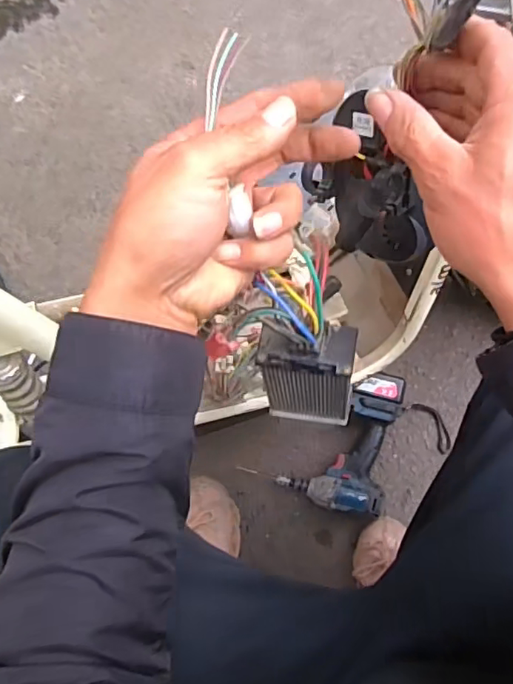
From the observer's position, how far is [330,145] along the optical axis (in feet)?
1.080

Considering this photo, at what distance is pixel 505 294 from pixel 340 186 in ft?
0.717

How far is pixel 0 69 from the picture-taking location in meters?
1.135

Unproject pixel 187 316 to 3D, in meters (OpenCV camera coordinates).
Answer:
(-0.036, -0.012, 0.312)

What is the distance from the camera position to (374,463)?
93.4 centimetres

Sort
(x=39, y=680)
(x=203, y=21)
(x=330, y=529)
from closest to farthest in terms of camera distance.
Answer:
(x=39, y=680) → (x=330, y=529) → (x=203, y=21)

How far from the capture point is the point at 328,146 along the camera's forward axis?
0.330 m

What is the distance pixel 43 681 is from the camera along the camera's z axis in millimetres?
278

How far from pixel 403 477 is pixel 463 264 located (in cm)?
69.1

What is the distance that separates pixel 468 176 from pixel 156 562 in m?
0.275

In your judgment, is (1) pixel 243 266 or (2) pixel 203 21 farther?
(2) pixel 203 21

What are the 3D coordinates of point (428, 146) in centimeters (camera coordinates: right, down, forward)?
(9.3, -10.3, 29.8)

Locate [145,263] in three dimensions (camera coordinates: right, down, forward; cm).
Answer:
(-5.2, -3.6, 27.9)

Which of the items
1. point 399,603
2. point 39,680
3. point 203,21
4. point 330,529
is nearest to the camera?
point 39,680

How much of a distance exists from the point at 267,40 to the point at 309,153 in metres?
0.897

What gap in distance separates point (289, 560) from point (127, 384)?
0.716m

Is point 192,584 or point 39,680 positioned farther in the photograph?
point 192,584

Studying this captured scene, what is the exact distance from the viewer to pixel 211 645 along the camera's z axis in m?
0.417

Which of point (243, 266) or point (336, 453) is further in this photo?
point (336, 453)

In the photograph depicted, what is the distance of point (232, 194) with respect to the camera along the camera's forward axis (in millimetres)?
307

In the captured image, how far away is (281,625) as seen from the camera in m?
0.436

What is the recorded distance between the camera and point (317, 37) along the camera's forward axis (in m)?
1.102

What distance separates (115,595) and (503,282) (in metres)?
0.275
